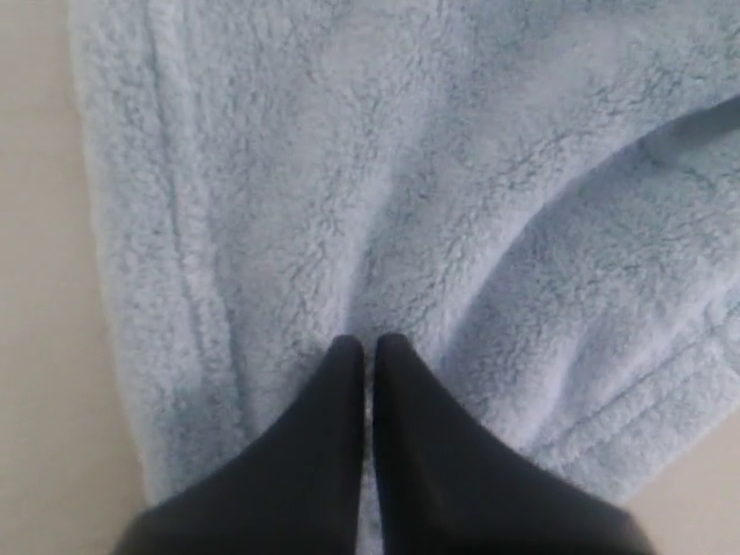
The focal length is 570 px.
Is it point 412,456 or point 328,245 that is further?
point 328,245

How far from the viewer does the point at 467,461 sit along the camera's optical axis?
0.069 meters

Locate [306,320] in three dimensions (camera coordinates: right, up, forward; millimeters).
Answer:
(-13, -15, 119)

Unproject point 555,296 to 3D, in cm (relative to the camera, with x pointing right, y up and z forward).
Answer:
(4.4, -1.0, 13.3)

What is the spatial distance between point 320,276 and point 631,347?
0.077 metres

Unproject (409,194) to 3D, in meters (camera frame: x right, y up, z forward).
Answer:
(0.010, 0.013, 0.128)

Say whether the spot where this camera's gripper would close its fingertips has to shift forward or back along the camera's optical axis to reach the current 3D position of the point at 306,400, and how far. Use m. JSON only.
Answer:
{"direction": "back", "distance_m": 0.032}

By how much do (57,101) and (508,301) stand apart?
0.335ft

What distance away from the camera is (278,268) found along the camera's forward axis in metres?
0.119

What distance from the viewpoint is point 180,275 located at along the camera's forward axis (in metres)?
0.115

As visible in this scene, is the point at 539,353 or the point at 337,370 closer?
the point at 337,370

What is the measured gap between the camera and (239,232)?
120 millimetres

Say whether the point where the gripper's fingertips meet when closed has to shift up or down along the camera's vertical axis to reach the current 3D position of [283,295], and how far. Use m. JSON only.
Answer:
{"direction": "up", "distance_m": 0.023}

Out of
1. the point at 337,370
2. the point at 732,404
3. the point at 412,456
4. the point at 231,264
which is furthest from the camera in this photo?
the point at 732,404

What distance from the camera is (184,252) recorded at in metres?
0.115

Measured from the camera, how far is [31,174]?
4.17 inches

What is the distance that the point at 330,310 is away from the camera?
0.121 metres

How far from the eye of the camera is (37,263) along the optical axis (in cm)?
10.6

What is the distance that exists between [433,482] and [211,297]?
0.069 metres

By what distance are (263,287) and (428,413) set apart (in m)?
0.050

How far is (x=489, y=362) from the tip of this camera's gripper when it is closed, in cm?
2.9

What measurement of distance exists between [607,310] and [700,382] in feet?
0.126

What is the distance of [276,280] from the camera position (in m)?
0.119

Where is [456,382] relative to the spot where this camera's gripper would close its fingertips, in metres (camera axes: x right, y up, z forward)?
(0.018, 0.002, 0.010)

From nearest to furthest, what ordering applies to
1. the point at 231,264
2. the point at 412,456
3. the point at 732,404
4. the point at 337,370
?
the point at 412,456, the point at 337,370, the point at 231,264, the point at 732,404

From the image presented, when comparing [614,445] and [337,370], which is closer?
[337,370]
